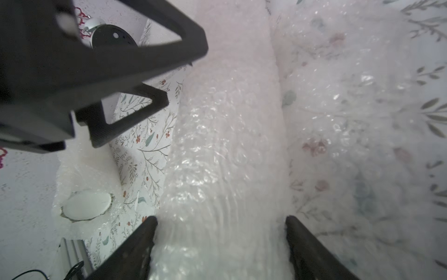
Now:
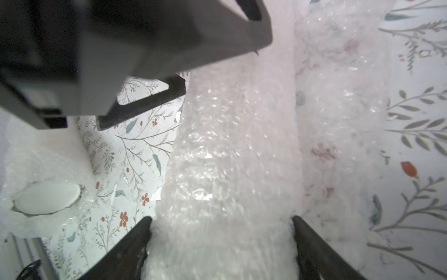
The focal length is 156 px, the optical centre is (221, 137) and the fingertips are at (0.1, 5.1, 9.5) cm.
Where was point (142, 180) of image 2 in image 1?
[158, 187]
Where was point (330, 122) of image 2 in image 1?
[320, 116]
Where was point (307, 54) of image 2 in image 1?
[296, 54]
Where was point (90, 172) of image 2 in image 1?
[118, 182]
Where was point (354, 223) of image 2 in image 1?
[349, 216]
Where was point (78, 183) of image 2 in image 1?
[108, 192]
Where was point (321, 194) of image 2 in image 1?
[313, 189]
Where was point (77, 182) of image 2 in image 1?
[107, 191]
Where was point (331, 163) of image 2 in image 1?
[324, 156]
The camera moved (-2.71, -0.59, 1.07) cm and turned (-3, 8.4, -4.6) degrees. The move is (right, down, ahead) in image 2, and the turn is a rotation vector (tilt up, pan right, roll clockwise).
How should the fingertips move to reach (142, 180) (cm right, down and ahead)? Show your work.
Match in image 1: (158, 187)
Lens distortion: small
Without the rotation = (158, 187) rotated by (3, -8.4, 4.6) degrees = (127, 175)
Shift in x = 127 - 142 = -15 px
Pixels from centre = 127 - 221 = -94 px
Depth = (focal length · move right - pixels from centre · move ahead) / shift = (156 · (-2.71) - (-94) · 1.07) / (-15) = (-422.76 - (-100.58)) / (-15) = -322.18 / (-15) = 21.5 cm
Right of the camera ≈ -10.9 cm
Down from the camera ≈ 5.6 cm
Offset = (right, down, depth) - fingertips = (-10.9, 5.6, 21.5) - (0.1, 5.1, 9.5) = (-11.0, 0.5, 12.0) cm
Between the fingers? no
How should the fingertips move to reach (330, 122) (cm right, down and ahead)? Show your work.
Match in image 1: (320, 116)
Lens distortion: small
Without the rotation = (320, 116) rotated by (3, -8.4, 4.6) degrees = (293, 116)
Shift in x = 293 - 330 = -37 px
Pixels from centre = 293 - 221 = 72 px
Depth = (focal length · move right - pixels from centre · move ahead) / shift = (156 · (-2.71) - 72 · 1.07) / (-37) = (-422.76 - 77.04) / (-37) = -499.8 / (-37) = 13.5 cm
Right of the camera = (x - centre x) · depth / focal length = (330 - 221) · 13.5 / 156 = 9.4 cm
Down from the camera = (y - centre y) · depth / focal length = (122 - 137) · 13.5 / 156 = -1.3 cm
Offset = (right, down, depth) - fingertips = (9.4, -1.3, 13.5) - (0.1, 5.1, 9.5) = (9.3, -6.4, 4.0) cm
Between the fingers? no
